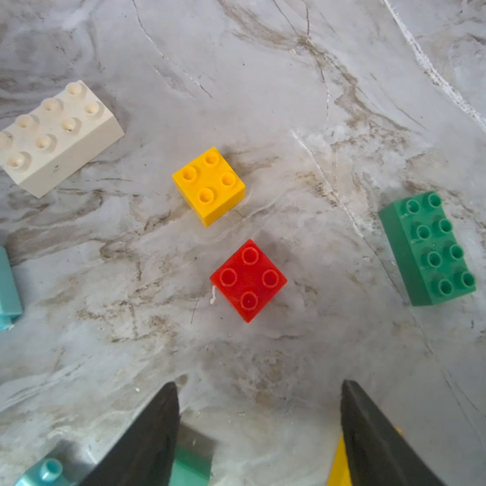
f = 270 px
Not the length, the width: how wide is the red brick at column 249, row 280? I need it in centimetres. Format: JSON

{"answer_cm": 3.1}

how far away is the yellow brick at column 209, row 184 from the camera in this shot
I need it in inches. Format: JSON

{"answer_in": 6.4}

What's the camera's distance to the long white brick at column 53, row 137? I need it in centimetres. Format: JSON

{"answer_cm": 15.5}

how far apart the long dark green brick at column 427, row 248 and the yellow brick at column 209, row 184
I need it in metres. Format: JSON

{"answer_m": 0.139}

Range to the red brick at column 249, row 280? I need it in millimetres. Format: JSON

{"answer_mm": 151}

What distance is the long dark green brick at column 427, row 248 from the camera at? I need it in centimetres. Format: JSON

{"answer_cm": 16.9}

